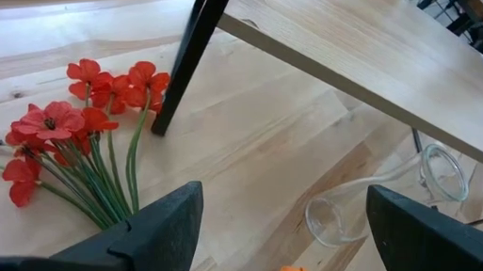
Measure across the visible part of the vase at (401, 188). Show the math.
Physical size: about 15.5 cm
Endpoints: (307, 224), (460, 167)
Size in the image = sqrt((460 - 307)^2 + (224 - 167)^2) = 163 px
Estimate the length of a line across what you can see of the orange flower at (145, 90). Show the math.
Physical size: about 4.2 cm
Endpoints: (141, 107), (152, 63)
Size in the image = sqrt((152 - 141)^2 + (107 - 63)^2) = 45 px
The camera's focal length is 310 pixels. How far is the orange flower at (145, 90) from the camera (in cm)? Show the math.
Depth = focal length * physical size / size in the image = 310 * 4.2 / 45 = 28.9 cm
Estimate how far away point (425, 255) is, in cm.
7.5
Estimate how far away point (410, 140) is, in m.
0.502
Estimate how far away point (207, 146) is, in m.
0.309
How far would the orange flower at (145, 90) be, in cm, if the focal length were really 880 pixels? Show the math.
Depth = focal length * physical size / size in the image = 880 * 4.2 / 45 = 82.1 cm
